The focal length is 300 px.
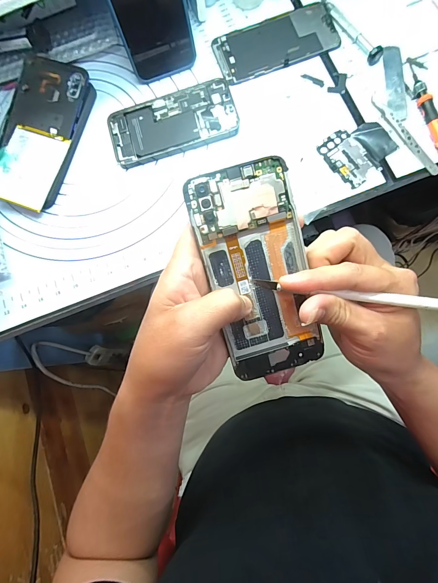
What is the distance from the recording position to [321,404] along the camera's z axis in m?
0.418

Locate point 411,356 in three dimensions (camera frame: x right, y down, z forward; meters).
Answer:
(0.144, 0.049, 0.225)

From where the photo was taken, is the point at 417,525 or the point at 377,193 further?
the point at 377,193

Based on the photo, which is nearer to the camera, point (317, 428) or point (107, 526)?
point (107, 526)

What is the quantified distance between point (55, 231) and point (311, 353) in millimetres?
303

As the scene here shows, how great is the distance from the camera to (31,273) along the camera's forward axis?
0.331 metres

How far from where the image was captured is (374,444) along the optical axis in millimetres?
311

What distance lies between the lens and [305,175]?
0.329m

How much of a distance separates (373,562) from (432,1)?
550 millimetres

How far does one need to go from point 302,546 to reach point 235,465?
0.128 meters

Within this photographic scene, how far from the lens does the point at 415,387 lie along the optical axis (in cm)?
24.6

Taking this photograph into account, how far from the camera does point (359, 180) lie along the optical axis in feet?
1.054

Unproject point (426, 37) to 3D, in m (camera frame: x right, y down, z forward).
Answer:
(0.235, -0.289, 0.342)

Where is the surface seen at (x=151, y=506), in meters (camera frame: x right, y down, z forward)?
(-0.060, 0.191, 0.267)

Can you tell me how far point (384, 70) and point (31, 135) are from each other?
40.3 cm

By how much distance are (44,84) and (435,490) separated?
1.832 ft

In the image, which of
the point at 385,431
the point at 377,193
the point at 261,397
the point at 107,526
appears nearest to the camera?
the point at 107,526

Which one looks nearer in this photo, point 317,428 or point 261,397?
point 317,428

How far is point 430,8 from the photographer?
13.75 inches

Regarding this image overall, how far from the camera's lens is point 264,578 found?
0.183 meters

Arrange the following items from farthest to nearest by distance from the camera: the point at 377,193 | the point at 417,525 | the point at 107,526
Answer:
the point at 377,193, the point at 107,526, the point at 417,525

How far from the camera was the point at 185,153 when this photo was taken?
344 mm

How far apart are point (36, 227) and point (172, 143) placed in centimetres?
18.2
